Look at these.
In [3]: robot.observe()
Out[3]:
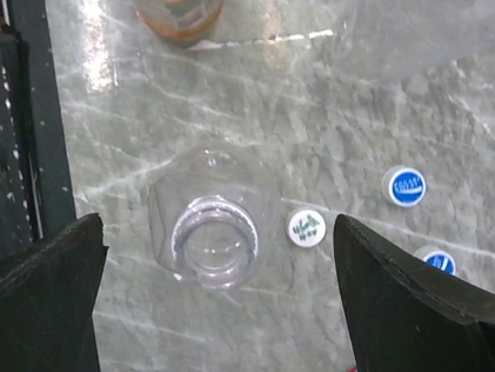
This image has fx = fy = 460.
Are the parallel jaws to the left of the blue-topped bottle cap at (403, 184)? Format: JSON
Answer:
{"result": true}
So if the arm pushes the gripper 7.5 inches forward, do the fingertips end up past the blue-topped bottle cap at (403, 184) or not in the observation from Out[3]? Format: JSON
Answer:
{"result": true}
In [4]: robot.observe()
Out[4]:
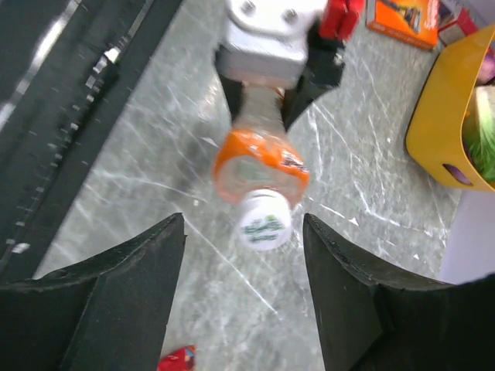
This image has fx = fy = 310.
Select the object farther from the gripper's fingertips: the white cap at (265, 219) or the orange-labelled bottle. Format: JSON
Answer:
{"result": "orange-labelled bottle"}
